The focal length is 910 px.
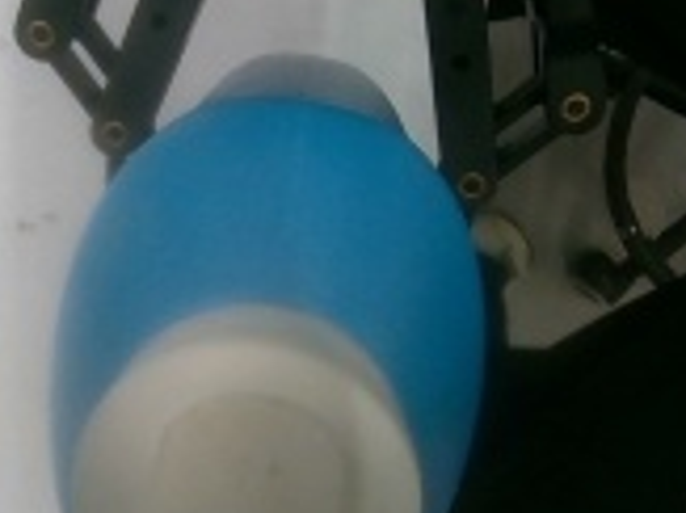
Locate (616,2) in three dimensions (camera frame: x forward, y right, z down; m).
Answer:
(0.472, 0.129, -0.122)

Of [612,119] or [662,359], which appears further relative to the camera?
[612,119]

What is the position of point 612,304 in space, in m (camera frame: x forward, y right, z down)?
(1.020, 0.282, 0.054)

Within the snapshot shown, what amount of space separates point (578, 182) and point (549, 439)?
0.566 meters

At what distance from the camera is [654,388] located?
475mm

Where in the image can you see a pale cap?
(250, 498)

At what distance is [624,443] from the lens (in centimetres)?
47.1

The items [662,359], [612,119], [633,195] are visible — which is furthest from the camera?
[633,195]

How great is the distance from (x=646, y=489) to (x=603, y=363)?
65mm

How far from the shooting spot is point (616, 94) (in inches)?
36.01

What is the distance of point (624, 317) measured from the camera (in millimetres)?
496

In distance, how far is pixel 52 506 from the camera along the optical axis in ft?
1.161

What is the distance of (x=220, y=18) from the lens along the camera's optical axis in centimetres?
33.4

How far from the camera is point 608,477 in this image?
470 millimetres

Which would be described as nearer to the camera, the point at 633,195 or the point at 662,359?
the point at 662,359

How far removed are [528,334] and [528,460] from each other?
0.571 m

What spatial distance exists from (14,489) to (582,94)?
277mm

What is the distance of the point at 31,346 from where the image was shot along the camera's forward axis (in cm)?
34.4
